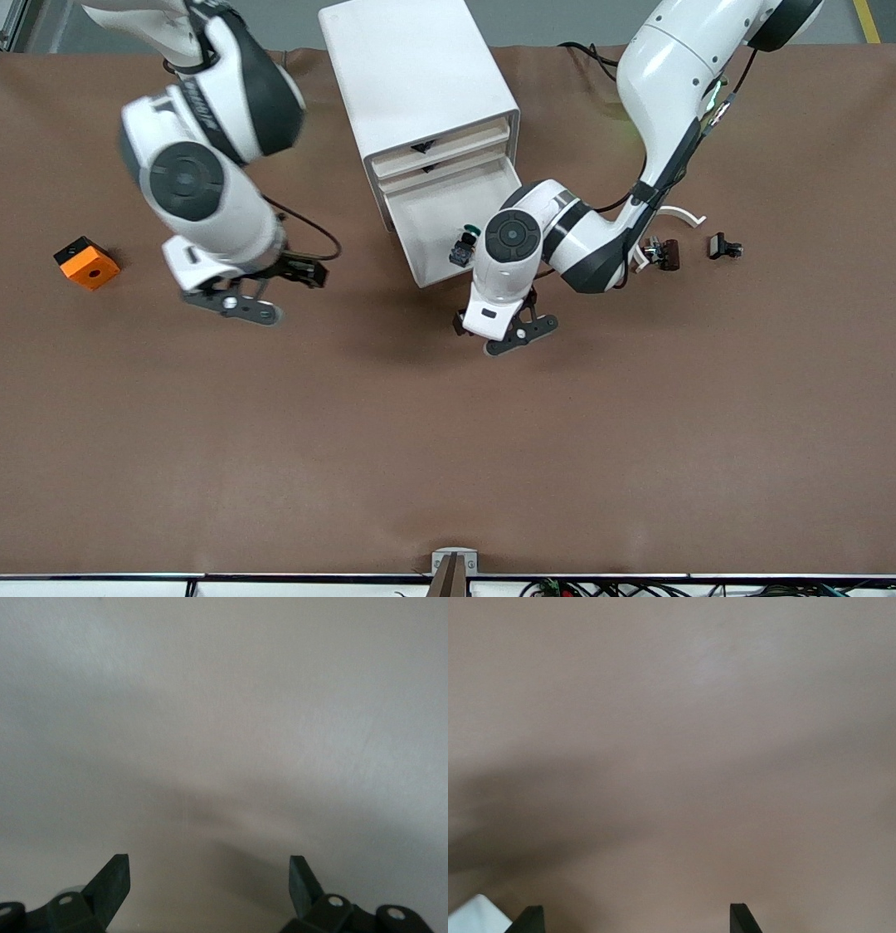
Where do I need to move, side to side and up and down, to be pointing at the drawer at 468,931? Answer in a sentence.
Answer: That's 24.9 centimeters left and 16.2 centimeters down.
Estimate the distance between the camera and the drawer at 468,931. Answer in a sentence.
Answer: It's 43.4 centimeters away.
